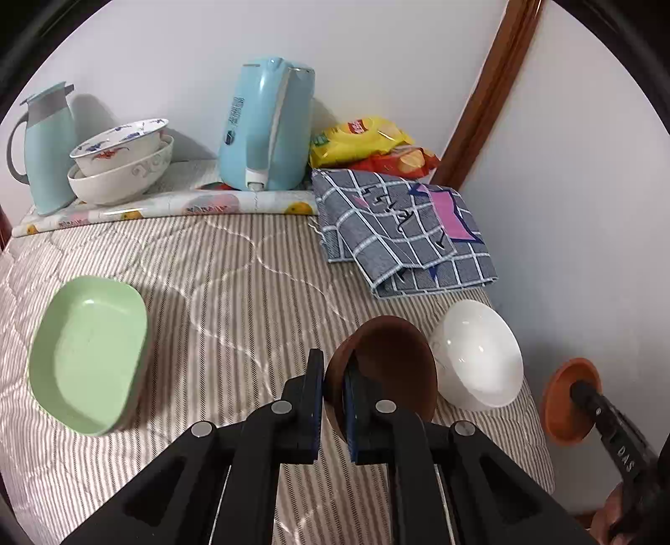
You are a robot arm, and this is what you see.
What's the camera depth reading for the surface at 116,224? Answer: Approx. 26.5 centimeters
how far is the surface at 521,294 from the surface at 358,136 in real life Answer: Approx. 43.0 centimeters
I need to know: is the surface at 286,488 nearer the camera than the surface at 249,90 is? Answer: Yes
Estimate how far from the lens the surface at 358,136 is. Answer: Approx. 37.8 centimeters
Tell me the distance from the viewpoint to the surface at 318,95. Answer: Approx. 37.4 centimeters
